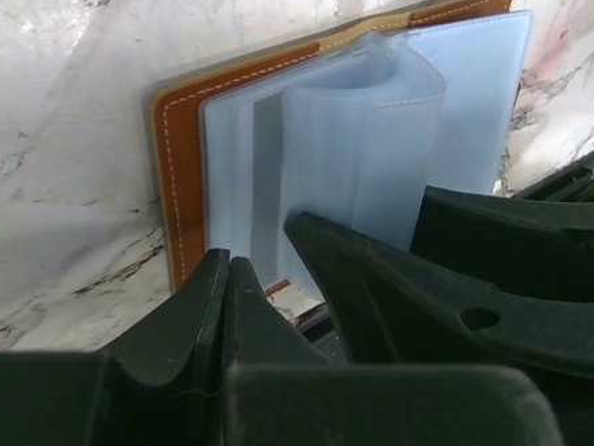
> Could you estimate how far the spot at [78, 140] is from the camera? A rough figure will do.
roughly 0.13 m
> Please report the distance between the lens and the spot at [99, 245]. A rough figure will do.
roughly 0.15 m
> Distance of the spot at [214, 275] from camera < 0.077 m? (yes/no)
no
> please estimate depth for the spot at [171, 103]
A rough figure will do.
roughly 0.14 m
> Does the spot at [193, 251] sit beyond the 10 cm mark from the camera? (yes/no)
yes
